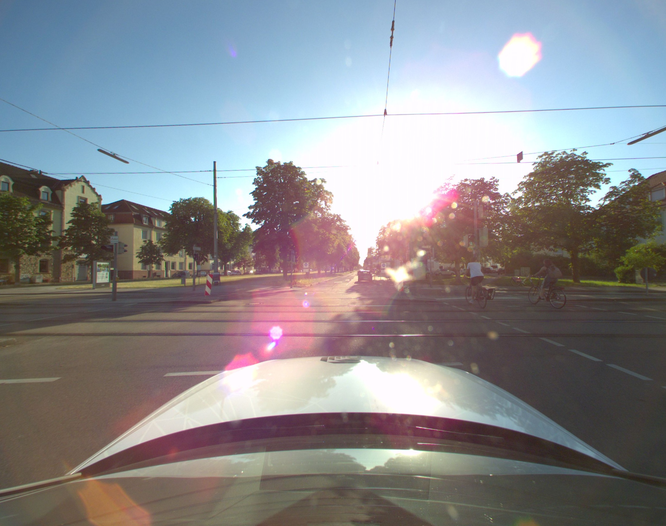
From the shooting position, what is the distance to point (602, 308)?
8.62m

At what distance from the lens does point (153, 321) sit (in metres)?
7.10

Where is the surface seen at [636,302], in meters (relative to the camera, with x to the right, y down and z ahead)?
(11.71, 1.60, 9.78)

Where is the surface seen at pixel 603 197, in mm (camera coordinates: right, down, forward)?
(20357, -4835, 19079)

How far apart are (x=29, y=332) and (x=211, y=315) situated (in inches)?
154

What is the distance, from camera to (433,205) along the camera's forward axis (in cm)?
2167

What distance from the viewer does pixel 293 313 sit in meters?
8.27

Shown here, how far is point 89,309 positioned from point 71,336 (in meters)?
5.83

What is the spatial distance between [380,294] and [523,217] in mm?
14497

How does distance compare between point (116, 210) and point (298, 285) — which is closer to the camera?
point (298, 285)

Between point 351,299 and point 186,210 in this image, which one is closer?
point 351,299

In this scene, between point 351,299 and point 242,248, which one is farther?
point 242,248

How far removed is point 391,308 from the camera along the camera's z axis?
907 cm

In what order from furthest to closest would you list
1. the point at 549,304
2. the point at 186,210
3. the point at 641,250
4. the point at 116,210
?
the point at 116,210 > the point at 186,210 > the point at 641,250 > the point at 549,304

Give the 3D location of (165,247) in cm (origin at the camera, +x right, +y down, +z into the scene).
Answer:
(-3443, -269, 4989)

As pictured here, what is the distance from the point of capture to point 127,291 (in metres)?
18.7

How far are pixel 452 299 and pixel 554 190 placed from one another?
59.0 ft

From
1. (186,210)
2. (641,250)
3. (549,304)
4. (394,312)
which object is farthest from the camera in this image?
(186,210)

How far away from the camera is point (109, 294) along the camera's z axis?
17.2 metres

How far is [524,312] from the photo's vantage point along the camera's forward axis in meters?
7.91

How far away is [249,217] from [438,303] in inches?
862

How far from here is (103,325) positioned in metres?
6.66

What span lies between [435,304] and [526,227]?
1480 centimetres
